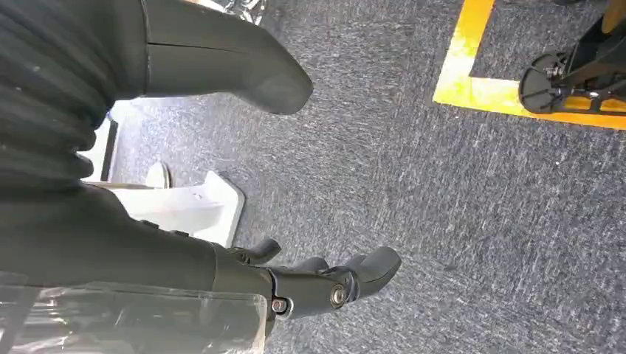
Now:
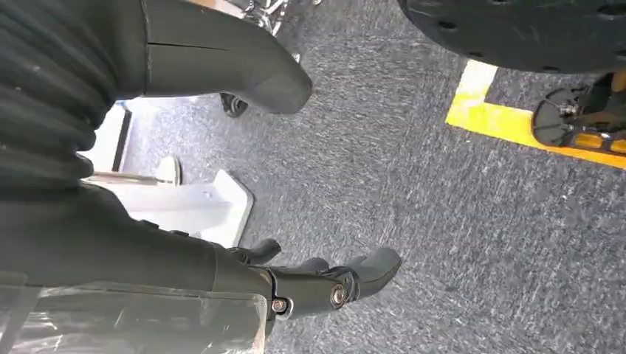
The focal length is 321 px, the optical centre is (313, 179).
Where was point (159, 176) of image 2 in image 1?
[148, 184]
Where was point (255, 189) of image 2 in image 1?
[246, 187]
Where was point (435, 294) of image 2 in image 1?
[433, 275]
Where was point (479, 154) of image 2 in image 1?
[469, 129]
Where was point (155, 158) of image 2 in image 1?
[143, 166]
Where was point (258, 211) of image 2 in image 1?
[249, 209]
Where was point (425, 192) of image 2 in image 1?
[417, 173]
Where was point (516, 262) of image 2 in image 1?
[513, 234]
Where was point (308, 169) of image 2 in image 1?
[298, 162]
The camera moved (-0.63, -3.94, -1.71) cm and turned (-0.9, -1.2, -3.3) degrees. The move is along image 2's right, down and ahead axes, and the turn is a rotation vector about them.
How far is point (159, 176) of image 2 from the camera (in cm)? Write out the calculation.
In image 1: (148, 184)
Lens distortion: small
Corrected for the turn = (148, 184) rotated by (0.9, 1.2, 3.3) degrees = (157, 170)
Shift in y = 170 - 176 = -6 px, too small to triangulate
Depth by eye ≈ 198.5 cm
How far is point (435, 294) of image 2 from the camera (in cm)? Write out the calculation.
In image 1: (433, 275)
Lens distortion: small
Corrected for the turn = (433, 275) rotated by (0.9, 1.2, 3.3) degrees = (435, 277)
Shift in y = 277 - 294 = -17 px
Pixels from centre = 277 - 179 = 98 px
Depth = (focal length · move down - pixels from centre · move ahead) / shift = (321 · (-3.94) - 98 · (-1.71)) / (-17) = (-1264.74 - (-167.58)) / (-17) = -1097.16 / (-17) = 64.5 cm
